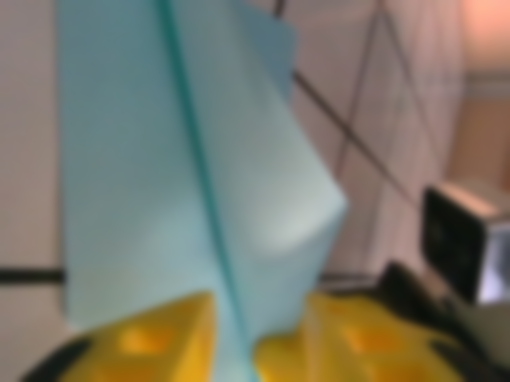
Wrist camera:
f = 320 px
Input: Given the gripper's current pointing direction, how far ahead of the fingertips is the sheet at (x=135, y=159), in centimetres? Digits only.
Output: 2.0
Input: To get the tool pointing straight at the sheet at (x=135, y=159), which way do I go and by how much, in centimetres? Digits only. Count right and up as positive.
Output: [-3.7, 3.9]
